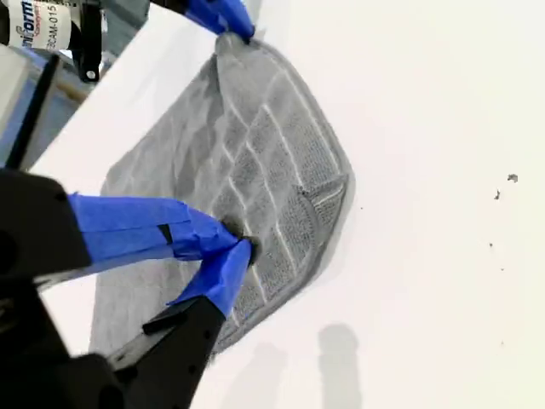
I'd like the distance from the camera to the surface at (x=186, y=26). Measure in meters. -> 0.390 m
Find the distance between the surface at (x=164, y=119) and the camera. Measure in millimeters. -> 364 mm
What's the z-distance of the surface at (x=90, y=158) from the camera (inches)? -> 19.7 in
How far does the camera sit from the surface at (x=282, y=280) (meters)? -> 0.206 m
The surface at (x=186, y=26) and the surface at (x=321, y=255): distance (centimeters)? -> 30.3 cm
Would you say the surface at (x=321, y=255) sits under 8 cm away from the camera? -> no
